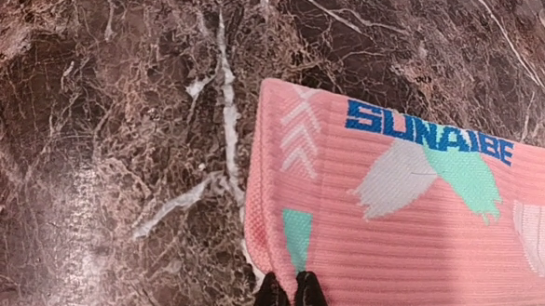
Question: How far must the jaws travel forward to reach the level of the pink sock at <413, 216>? Roughly is fine.
Answer: approximately 3cm

Question: For the pink sock at <413, 216>, what's the left/right correction for the gripper? Roughly is fine.
Answer: right 5cm

